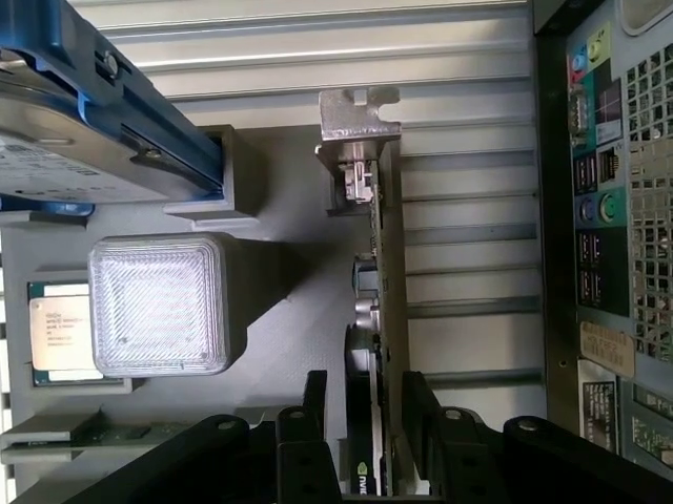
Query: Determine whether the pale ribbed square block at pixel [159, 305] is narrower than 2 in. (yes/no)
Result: Yes.
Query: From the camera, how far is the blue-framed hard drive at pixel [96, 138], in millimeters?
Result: 109 mm.
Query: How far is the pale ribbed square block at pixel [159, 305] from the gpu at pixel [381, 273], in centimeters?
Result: 8.1 cm.
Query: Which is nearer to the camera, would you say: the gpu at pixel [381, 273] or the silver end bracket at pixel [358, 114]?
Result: The silver end bracket.
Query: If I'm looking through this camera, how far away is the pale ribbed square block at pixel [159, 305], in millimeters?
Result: 83 mm.
